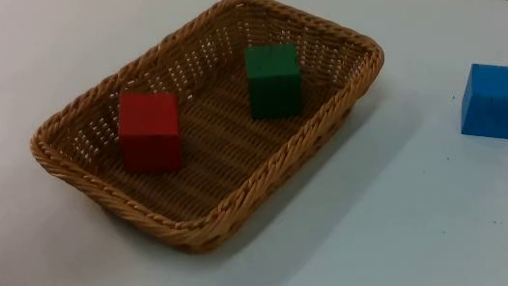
**I'd like the distance from the camera to the red cube located at (149, 134).**
Approximately 492 millimetres

**Looking at the green cube located at (273, 71), how wide is it?**
Approximately 48 millimetres

**Depth estimate for the blue cube located at (494, 97), please.**
Approximately 541 millimetres

**Report the point-to-point distance between the basket located at (239, 157) and the blue cube located at (494, 97).**
Approximately 241 millimetres

**Now find how far the red cube located at (149, 134) is from the green cube located at (273, 71).**
Approximately 131 millimetres

**How far should the jaws open to grab the red cube located at (149, 134)?**
Approximately 48 millimetres

